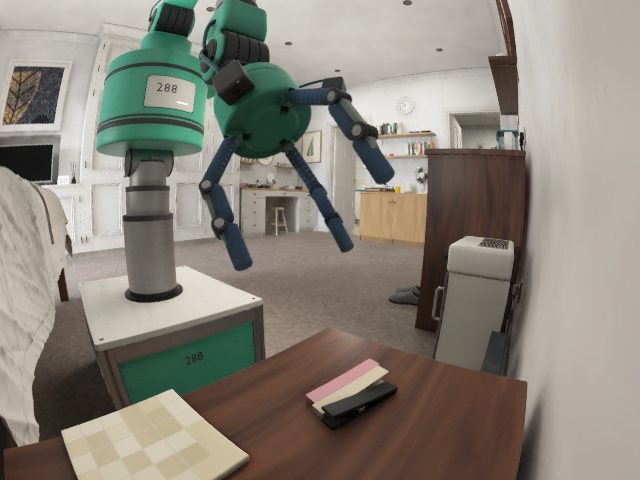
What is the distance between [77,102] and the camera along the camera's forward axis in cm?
211.2

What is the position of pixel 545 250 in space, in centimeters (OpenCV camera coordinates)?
(43.4, 2.0, 42.1)

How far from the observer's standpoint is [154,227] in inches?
27.23

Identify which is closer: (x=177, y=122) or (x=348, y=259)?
(x=177, y=122)

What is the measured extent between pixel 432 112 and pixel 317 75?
195.0cm

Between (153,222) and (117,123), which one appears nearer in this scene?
(117,123)

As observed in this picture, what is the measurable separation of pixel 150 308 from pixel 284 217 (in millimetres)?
4190

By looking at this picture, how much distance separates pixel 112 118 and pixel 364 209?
3818mm

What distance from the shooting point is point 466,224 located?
110.2 centimetres

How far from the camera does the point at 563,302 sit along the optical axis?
0.749 ft

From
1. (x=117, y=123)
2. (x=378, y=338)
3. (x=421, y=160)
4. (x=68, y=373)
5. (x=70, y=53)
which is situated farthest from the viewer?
(x=421, y=160)

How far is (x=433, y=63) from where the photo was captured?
3296mm

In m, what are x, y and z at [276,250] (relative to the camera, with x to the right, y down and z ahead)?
(-0.510, 0.123, 3.272)

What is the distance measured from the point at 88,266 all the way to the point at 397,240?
3.819 m

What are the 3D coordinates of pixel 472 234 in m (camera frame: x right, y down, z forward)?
(0.654, -0.024, 1.088)

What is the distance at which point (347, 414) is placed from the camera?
0.216m

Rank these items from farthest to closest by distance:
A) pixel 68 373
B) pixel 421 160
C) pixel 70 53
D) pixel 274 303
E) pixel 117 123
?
1. pixel 421 160
2. pixel 70 53
3. pixel 274 303
4. pixel 68 373
5. pixel 117 123

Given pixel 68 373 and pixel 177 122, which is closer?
pixel 177 122

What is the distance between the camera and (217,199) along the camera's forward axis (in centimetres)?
22.6

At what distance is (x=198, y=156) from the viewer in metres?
3.264

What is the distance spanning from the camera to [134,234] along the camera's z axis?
668 millimetres

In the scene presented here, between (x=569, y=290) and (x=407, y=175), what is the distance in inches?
166.07

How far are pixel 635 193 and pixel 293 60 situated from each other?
4.392 m
